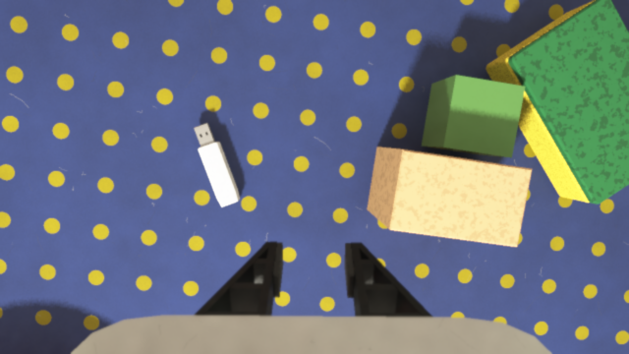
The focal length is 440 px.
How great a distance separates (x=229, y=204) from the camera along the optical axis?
0.841 ft

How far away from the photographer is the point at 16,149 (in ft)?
0.84

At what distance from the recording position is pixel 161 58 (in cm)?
25.7

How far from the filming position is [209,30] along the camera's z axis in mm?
257

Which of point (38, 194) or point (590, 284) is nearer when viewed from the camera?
point (38, 194)

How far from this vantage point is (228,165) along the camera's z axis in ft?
0.86

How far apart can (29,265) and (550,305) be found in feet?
1.07

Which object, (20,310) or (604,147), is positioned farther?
(20,310)

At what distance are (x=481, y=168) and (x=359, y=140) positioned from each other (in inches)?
3.15

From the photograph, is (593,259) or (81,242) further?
(593,259)

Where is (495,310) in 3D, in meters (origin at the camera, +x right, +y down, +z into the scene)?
(0.118, 0.086, 0.284)

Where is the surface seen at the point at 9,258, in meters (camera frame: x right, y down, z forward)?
(-0.182, 0.048, 0.262)

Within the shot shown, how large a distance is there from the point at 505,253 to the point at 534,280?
27mm

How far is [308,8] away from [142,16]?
0.10 m

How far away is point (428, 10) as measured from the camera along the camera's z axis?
0.867ft

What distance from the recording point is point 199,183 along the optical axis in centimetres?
26.5

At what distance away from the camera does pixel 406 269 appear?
0.912 feet
